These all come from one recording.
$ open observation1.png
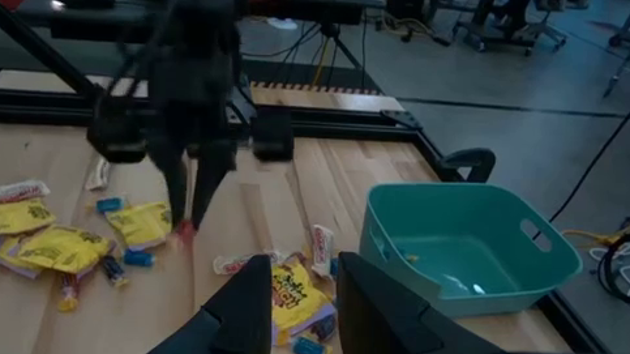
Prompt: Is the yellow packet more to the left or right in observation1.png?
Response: left

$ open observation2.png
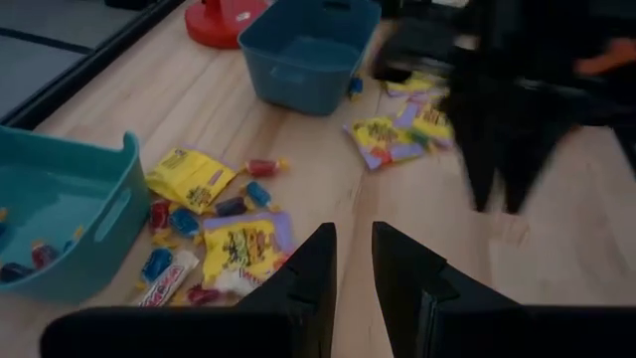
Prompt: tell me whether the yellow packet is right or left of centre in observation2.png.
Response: left

